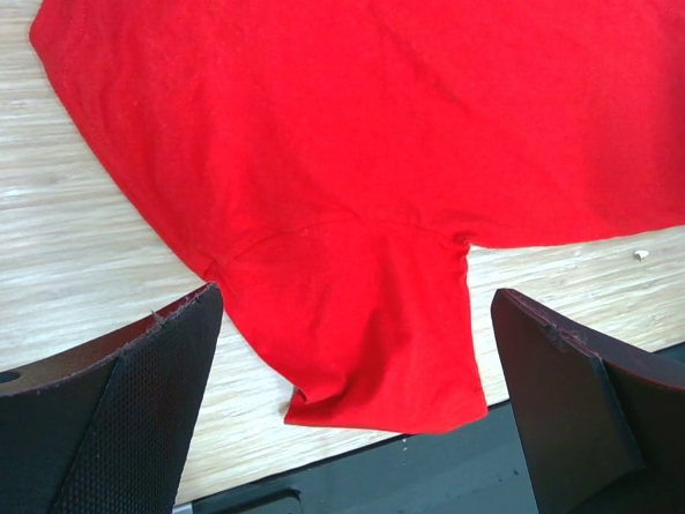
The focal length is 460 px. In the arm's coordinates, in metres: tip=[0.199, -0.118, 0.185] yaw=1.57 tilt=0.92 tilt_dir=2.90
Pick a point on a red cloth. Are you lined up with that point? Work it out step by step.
Red cloth: at (319, 126)
Going straight down, the gripper lands at: (287, 267)
Offset right in the image ≈ 0.021 m
Offset up in the image ≈ 0.098 m
Image right, in the arm's axes = (cos(yaw), sin(yaw)) = (cos(1.57), sin(1.57)) = (0.001, 1.000)
Image up, in the arm's axes = (-sin(yaw), cos(yaw)) = (-1.000, 0.001)
Move = offset right × image right + offset up × image up = 0.021 × (0.001, 1.000) + 0.098 × (-1.000, 0.001) = (-0.098, 0.021) m
Goal = tip + move = (0.199, -0.118) + (-0.098, 0.021) = (0.101, -0.097) m
Length of the move = √((-0.098)² + 0.021²) = 0.100 m
Lined up (within 0.02 m)? 0.100 ≥ 0.02, so no
